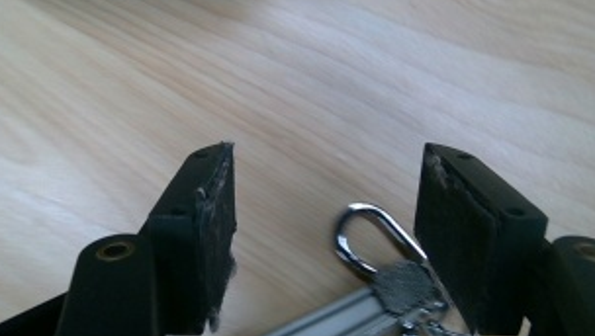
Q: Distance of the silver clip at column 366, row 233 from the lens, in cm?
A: About 15.0 centimeters
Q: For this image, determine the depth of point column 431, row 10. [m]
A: About 0.157 meters
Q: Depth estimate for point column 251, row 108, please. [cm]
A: About 15.3 centimeters
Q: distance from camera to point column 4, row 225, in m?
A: About 0.147 meters
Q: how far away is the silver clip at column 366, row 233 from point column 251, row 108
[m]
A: About 0.060 meters
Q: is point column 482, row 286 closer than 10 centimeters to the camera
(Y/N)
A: Y
